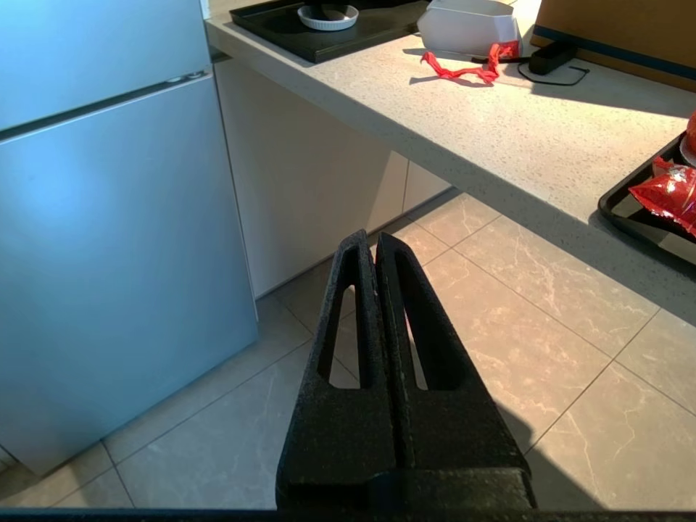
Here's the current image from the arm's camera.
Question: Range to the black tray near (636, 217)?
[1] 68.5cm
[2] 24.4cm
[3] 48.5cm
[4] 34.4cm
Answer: 3

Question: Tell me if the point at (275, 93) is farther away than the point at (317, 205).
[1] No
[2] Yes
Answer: 1

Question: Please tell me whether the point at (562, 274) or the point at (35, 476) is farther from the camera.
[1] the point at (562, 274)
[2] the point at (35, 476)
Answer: 1

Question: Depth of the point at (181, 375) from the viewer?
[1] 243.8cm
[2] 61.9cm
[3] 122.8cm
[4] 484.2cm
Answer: 3

